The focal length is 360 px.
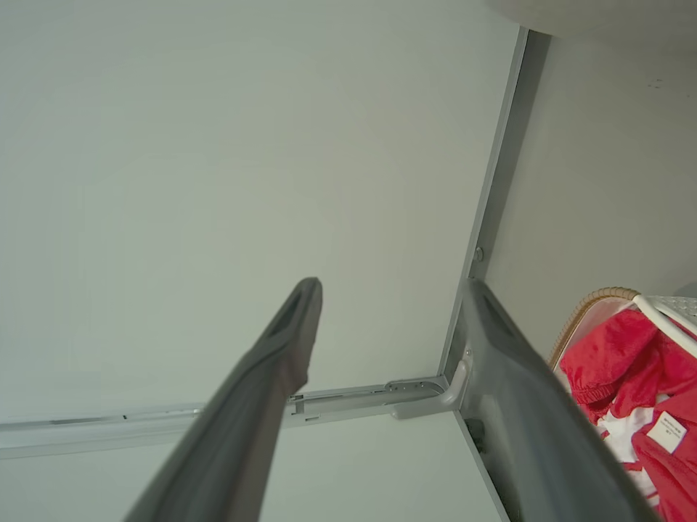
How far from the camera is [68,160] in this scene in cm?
62.4

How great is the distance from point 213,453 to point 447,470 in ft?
2.841

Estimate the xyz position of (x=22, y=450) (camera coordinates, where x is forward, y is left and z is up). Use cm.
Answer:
(79.7, 71.1, -41.4)

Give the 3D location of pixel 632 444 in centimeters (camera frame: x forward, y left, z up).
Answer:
(34.0, -29.6, -19.3)

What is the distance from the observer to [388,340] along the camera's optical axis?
3.052ft

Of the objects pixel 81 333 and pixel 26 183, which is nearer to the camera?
pixel 26 183

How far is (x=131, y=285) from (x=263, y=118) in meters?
0.435

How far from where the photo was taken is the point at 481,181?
28.85 inches

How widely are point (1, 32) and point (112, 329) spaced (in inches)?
21.90

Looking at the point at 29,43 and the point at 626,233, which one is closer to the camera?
the point at 626,233

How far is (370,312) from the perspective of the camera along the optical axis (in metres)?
0.878

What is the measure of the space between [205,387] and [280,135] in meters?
0.657

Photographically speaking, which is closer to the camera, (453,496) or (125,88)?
(125,88)

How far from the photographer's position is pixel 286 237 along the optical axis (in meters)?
0.750

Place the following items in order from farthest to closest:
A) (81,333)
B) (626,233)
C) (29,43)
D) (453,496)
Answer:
(81,333), (453,496), (29,43), (626,233)

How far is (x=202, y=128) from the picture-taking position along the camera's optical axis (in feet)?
2.067

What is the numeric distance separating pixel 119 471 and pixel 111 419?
160 mm

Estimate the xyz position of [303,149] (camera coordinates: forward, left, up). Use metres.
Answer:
(0.667, 0.082, 0.207)

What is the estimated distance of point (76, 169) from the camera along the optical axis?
63.3cm

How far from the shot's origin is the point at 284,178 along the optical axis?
68.9 cm

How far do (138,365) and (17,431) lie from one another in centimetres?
30.4

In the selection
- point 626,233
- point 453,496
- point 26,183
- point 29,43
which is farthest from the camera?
point 453,496

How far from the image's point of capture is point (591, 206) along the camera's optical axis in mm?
544
